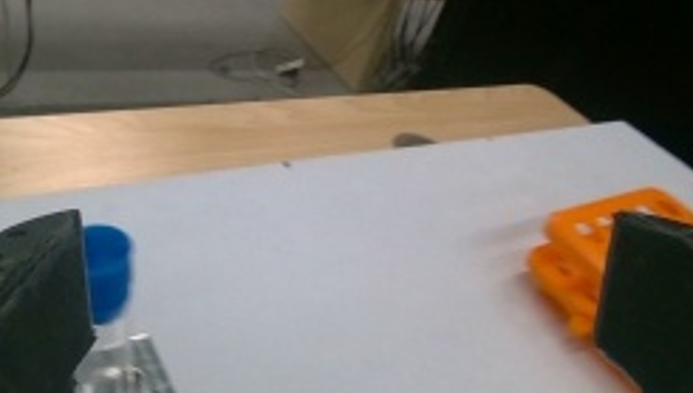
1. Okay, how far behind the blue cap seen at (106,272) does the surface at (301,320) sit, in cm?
18.5 centimeters
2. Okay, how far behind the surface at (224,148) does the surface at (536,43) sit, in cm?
104.5 centimeters
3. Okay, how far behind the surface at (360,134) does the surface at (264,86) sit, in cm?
139.6 centimeters
